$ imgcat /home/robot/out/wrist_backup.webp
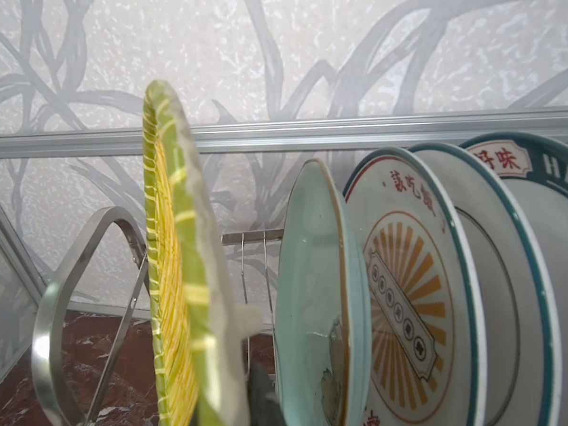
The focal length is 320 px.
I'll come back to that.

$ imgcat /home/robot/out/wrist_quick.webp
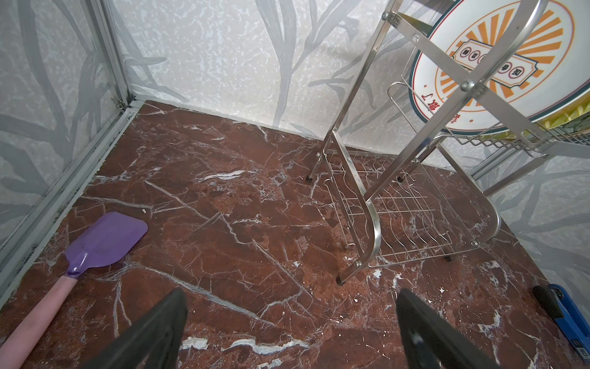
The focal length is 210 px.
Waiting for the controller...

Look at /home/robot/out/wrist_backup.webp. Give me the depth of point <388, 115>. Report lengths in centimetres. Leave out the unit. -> 43.5
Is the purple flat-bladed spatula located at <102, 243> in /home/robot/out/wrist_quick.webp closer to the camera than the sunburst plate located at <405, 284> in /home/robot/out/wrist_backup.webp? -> No
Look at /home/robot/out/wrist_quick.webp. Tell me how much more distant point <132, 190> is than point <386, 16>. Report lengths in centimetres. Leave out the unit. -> 9.6
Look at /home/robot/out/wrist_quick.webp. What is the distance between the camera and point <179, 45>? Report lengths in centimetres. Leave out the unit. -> 46.8
